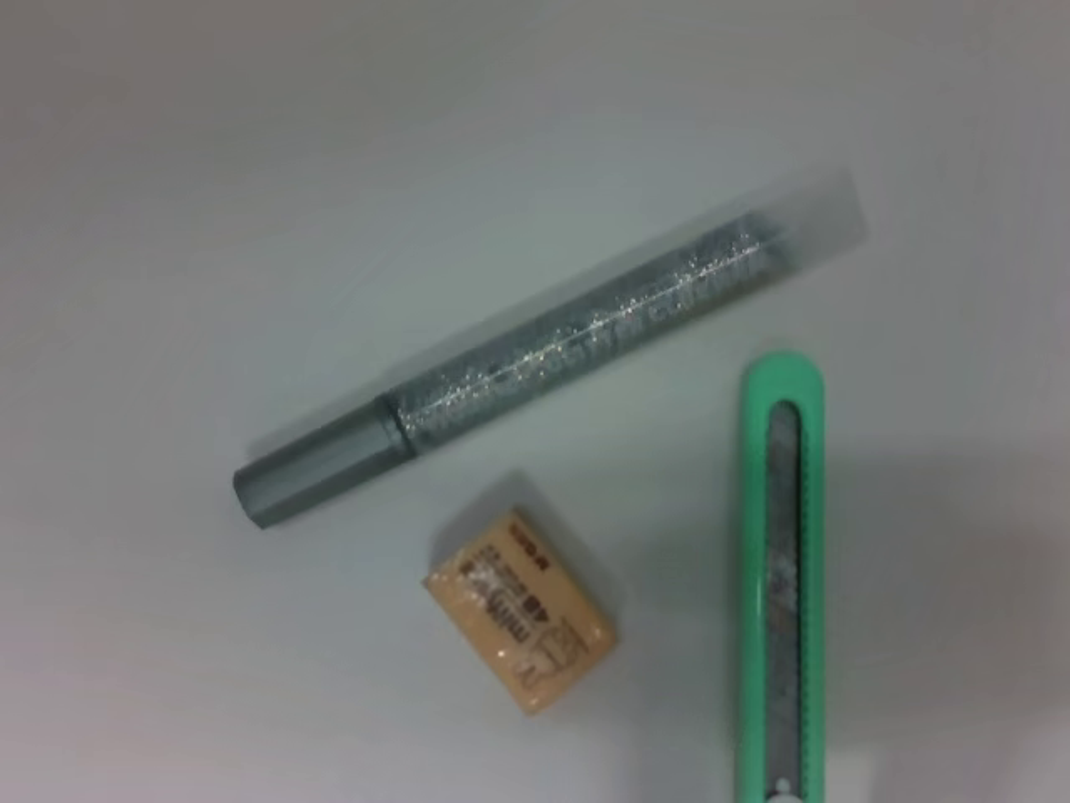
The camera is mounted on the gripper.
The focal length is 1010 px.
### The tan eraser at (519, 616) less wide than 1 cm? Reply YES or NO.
NO

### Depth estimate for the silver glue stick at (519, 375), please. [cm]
19.0 cm

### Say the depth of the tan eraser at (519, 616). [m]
0.184 m

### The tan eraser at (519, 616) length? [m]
0.032 m

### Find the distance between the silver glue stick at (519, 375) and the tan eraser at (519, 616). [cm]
4.4 cm

